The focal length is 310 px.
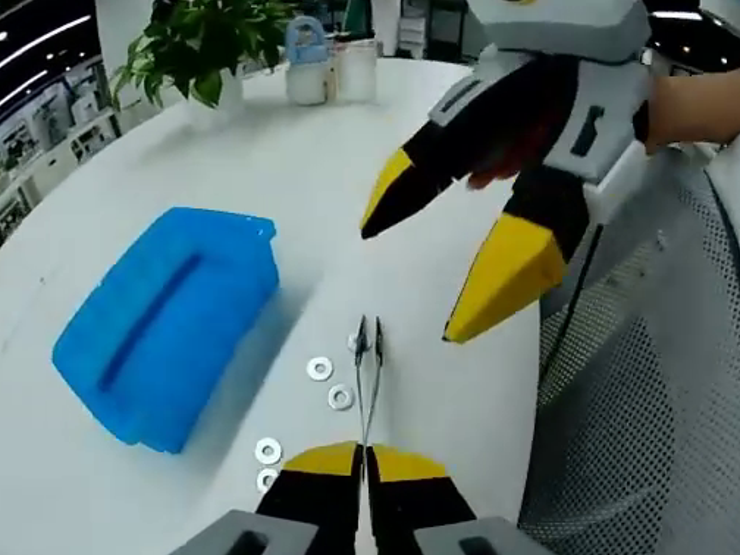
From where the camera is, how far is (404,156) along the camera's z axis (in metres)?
0.14

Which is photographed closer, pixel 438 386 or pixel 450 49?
pixel 438 386

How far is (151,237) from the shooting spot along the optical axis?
21.1 centimetres

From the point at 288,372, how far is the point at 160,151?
0.57 meters

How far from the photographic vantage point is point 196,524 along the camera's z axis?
0.377 ft

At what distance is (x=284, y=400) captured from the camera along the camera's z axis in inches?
6.84

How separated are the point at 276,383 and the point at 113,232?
0.34 metres

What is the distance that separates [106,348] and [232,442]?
0.13 metres

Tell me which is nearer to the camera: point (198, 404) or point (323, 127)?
point (198, 404)

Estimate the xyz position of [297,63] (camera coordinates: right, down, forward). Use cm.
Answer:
(-14.6, -43.7, 51.0)

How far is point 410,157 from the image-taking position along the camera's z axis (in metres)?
0.14

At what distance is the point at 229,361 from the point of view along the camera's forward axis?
0.625 ft

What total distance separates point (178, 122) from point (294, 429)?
831 millimetres

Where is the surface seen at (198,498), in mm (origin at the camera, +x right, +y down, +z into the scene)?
(-101, 129, 127)

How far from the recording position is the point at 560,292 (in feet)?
0.72

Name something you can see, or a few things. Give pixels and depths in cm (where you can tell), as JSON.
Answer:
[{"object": "washer", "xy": [354, 341], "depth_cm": 20.2}, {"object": "potted plant", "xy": [197, 35]}, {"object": "blue plastic container", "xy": [168, 325], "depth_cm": 20.6}]

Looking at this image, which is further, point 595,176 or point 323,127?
point 323,127

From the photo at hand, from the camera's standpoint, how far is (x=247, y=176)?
0.36 meters
